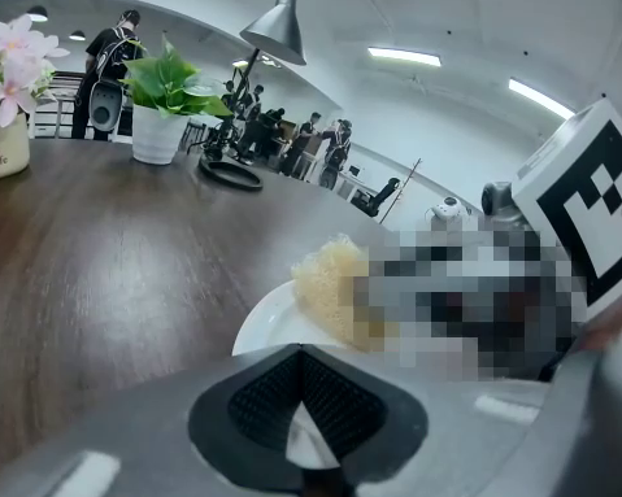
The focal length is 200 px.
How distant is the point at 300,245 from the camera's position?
0.878 ft

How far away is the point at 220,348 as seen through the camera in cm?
10.3

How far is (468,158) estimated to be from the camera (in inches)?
110.89

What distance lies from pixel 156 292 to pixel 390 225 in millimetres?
4109

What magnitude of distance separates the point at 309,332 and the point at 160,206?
0.210 m

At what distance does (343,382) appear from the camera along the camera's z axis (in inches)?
2.77

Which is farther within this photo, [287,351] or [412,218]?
[412,218]

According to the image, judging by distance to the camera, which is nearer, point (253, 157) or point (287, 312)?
point (287, 312)

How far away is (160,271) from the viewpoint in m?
0.123

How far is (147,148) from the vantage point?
248mm

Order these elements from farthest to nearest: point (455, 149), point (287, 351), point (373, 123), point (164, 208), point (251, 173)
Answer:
point (373, 123), point (455, 149), point (251, 173), point (164, 208), point (287, 351)

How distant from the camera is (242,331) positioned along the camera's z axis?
104 mm

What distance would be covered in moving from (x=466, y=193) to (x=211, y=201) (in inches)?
159.28

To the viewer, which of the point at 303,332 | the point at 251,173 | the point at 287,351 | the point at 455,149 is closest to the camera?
the point at 287,351

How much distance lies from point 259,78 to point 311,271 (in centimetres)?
490.4

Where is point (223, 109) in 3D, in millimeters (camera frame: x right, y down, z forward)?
(-164, -270, 310)

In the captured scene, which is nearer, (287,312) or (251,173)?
(287,312)

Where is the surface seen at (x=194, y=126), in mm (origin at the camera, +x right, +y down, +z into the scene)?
(-2307, -2467, 3158)

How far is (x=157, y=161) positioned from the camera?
274mm

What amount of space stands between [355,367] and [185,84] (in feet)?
1.374

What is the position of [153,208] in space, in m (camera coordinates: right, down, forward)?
(-0.175, -0.046, 0.179)

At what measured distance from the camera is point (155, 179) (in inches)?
9.12

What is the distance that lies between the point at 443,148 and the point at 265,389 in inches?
169.39
